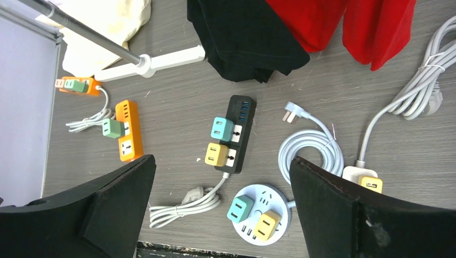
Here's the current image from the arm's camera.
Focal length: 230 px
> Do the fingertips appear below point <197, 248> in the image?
No.
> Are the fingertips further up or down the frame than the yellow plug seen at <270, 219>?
The fingertips are further up in the frame.
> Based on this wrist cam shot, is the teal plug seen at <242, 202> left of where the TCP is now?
no
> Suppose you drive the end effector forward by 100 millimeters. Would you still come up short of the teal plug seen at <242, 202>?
no
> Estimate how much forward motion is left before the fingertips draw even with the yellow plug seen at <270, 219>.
0.048 meters in the pointing direction.
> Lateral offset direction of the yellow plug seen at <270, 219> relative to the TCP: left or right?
Right!
